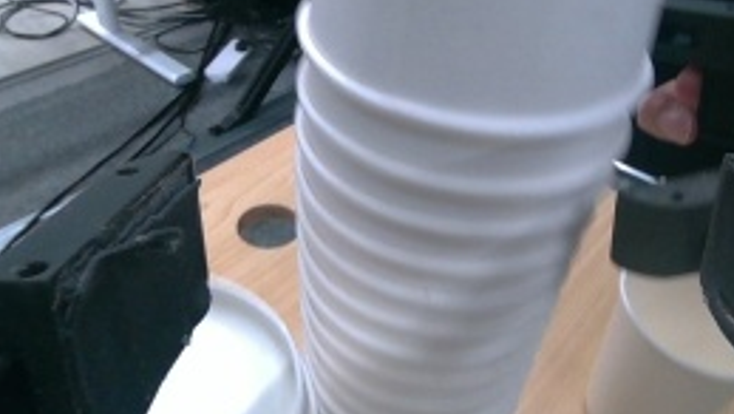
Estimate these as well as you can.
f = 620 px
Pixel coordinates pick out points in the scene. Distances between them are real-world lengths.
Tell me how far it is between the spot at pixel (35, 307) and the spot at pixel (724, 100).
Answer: 20.9 cm
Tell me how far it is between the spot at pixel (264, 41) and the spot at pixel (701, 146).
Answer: 171.4 cm
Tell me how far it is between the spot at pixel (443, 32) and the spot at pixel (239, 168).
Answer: 43.0 cm
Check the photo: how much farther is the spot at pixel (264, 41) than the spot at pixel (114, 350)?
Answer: 173.2 cm
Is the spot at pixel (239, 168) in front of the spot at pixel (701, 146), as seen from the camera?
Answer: no
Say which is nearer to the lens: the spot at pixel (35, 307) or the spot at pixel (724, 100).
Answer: the spot at pixel (35, 307)
